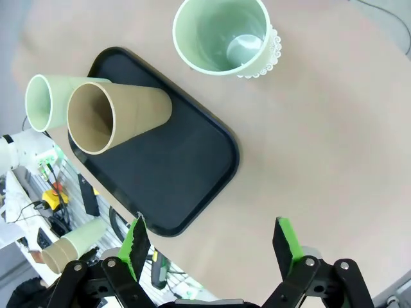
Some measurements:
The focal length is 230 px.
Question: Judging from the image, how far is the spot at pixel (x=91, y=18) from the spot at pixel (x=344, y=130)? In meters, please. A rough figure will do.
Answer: 0.52 m

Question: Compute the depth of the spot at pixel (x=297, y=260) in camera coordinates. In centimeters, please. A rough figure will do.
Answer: 9 cm

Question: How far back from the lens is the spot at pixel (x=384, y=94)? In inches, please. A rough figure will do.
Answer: 10 in

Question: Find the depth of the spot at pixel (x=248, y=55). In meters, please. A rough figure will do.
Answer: 0.31 m

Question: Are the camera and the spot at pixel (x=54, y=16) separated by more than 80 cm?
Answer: No

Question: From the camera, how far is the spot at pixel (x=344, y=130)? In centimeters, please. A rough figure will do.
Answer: 30 cm

